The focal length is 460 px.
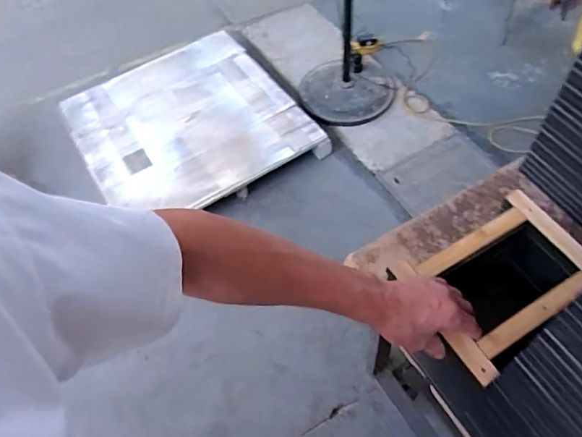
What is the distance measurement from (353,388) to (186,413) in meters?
0.503

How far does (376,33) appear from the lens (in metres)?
2.550

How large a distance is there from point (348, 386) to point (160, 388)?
56.9cm

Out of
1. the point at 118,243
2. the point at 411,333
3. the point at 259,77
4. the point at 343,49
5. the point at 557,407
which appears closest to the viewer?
the point at 118,243

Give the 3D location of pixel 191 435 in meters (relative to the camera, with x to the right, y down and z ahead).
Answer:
(-0.284, 0.624, 1.342)

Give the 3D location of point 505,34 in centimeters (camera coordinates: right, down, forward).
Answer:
(110.0, -94.6, 236.6)

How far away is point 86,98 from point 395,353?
6.613 ft

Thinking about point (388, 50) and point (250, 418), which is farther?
point (388, 50)

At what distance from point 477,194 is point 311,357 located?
0.800 metres

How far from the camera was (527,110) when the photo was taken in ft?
6.975

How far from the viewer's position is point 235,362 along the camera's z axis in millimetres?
1457

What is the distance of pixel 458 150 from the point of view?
196.9cm

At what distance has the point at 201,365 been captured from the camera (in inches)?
57.04

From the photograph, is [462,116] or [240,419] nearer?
[240,419]

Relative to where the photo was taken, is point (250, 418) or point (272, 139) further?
point (272, 139)

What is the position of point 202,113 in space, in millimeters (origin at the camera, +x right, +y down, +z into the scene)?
(-423, -506, 2242)

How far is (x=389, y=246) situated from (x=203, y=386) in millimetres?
854

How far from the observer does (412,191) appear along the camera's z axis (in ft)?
6.163

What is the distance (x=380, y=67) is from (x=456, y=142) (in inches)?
23.45

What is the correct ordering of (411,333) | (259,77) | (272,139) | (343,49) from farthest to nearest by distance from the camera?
(343,49)
(259,77)
(272,139)
(411,333)

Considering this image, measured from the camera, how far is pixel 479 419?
62.6 cm

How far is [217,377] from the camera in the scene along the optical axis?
1433 mm

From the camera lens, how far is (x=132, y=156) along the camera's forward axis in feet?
6.924
